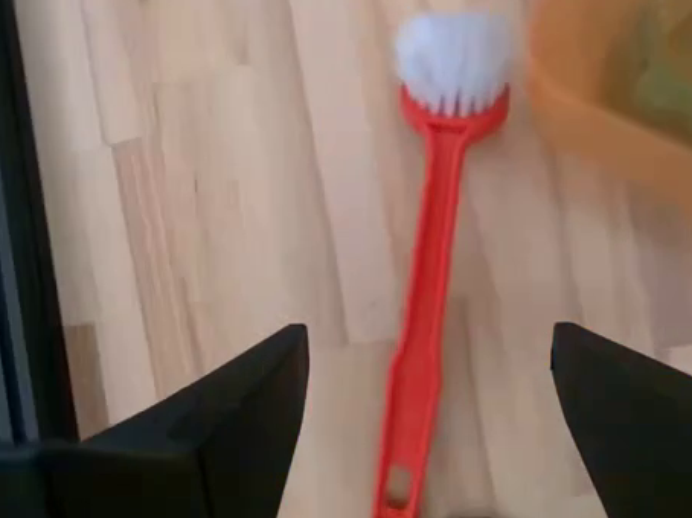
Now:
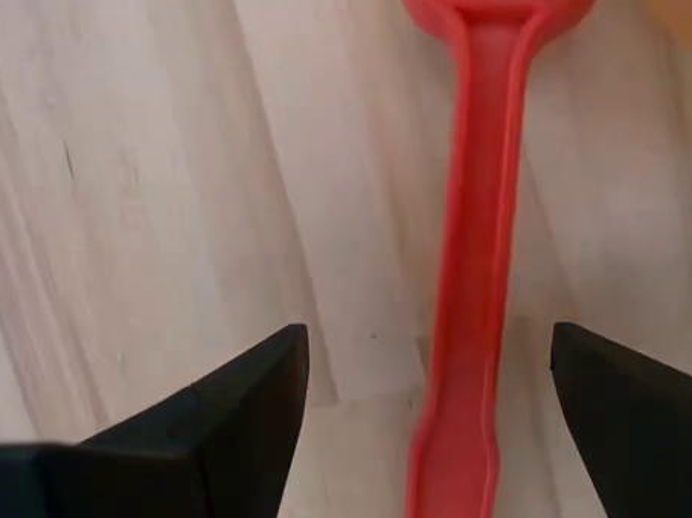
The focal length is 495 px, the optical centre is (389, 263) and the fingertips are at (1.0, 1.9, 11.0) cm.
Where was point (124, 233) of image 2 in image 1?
[225, 230]
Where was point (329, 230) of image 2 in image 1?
[351, 237]
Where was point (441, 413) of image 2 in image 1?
[407, 348]
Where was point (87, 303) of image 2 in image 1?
[196, 272]
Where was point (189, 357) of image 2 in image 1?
[258, 308]
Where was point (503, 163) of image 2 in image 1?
[448, 205]
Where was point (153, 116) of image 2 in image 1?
[251, 163]
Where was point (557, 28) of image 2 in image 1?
[478, 136]
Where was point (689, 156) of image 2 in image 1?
[563, 214]
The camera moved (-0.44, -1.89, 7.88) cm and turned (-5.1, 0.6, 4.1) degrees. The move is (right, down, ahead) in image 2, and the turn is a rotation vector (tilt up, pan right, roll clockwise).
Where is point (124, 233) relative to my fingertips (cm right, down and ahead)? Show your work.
Same point in image 1: (225, 230)
Lens distortion: small
Corrected for the turn = (225, 230) rotated by (5.1, -0.6, -4.1) degrees = (214, 197)
Disparity in x = 214 - 124 = 90 px
Pixels from centre = 214 - 389 = -175 px
Depth = (focal length × move right - pixels from centre × move ahead) / disparity = (495 × (-0.44) - (-175) × 7.88) / 90 = (-217.8 - (-1379)) / 90 = 1161.2 / 90 = 12.9 cm
Right of the camera = (x - centre x) × depth / focal length = (124 - 389) × 12.9 / 495 = -6.9 cm
Down from the camera = (y - centre y) × depth / focal length = (233 - 263) × 12.9 / 495 = -0.8 cm
Offset = (right, down, depth) - fingertips = (-6.9, -0.8, 12.9) - (1.0, 1.9, 11.0) = (-7.9, -2.7, 1.9) cm
If I closed now, would that point be between the fingertips? no
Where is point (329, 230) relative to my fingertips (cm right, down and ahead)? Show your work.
Same point in image 1: (351, 237)
Lens distortion: small
Corrected for the turn = (351, 237) rotated by (5.1, -0.6, -4.1) degrees = (342, 195)
Disparity in y = 195 - 230 = -35 px
Pixels from centre = 195 - 263 = -68 px
Depth = (focal length × move down - pixels from centre × move ahead) / disparity = (495 × (-1.89) - (-68) × 7.88) / (-35) = (-935.55 - (-535.84)) / (-35) = -399.71 / (-35) = 11.4 cm
Right of the camera = (x - centre x) × depth / focal length = (329 - 389) × 11.4 / 495 = -1.4 cm
Down from the camera = (y - centre y) × depth / focal length = (230 - 263) × 11.4 / 495 = -0.8 cm
Offset = (right, down, depth) - fingertips = (-1.4, -0.8, 11.4) - (1.0, 1.9, 11.0) = (-2.4, -2.7, 0.4) cm
If I closed now, would that point be between the fingertips? no
